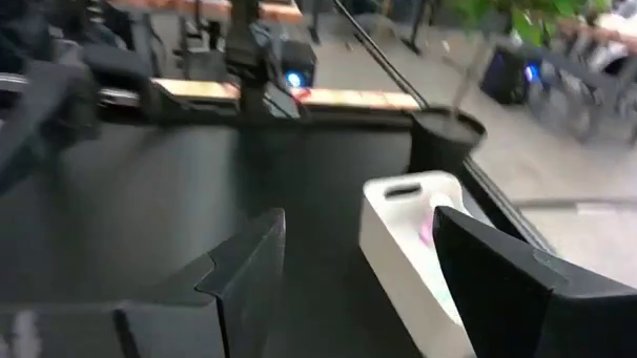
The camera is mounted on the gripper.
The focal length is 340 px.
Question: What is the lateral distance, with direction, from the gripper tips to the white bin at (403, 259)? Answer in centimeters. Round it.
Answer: The left/right gap between the gripper fingers and the white bin at (403, 259) measures 6 centimeters to the right.

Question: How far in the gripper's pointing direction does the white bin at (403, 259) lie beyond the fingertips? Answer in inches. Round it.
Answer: The axial distance from the jaws to the white bin at (403, 259) is 7 inches.

